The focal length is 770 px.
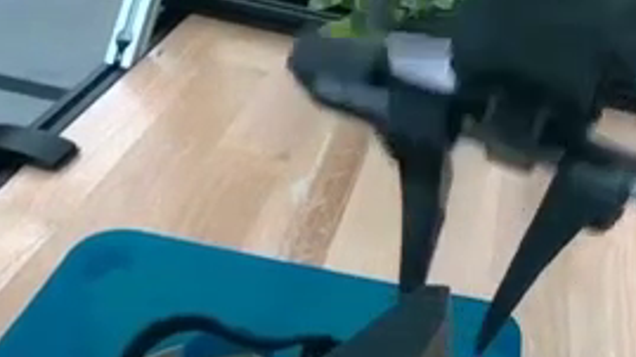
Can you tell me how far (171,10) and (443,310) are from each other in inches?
23.74

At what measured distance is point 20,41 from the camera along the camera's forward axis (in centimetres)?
221.5

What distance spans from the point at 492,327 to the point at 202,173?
24.6 centimetres

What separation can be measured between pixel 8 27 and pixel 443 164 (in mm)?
2191

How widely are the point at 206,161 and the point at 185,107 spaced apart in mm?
66

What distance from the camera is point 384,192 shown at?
0.49 metres

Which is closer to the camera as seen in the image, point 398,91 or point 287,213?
point 398,91

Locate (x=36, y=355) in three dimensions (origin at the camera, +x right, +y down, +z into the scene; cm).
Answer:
(-10.0, 6.5, 30.8)

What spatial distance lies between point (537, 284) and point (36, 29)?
6.887 feet

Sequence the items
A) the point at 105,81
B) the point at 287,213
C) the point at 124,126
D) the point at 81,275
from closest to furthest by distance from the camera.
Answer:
the point at 81,275 → the point at 287,213 → the point at 124,126 → the point at 105,81

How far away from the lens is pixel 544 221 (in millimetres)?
276

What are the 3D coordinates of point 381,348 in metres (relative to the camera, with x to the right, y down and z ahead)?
(0.007, 0.018, 0.083)

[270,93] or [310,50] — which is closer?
[310,50]

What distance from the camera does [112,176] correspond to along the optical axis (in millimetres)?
484

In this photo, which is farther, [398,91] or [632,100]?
[632,100]

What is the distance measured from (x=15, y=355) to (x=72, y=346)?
36 millimetres

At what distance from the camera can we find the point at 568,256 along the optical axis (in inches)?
17.78

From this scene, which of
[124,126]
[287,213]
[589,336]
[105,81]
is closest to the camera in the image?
[589,336]

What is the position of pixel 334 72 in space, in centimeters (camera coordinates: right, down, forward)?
(0.7, -3.9, 29.1)

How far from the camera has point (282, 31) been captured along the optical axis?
66.4 cm

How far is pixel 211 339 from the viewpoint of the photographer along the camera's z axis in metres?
0.34

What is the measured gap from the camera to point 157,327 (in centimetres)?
32.4

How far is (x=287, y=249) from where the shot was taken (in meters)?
0.44
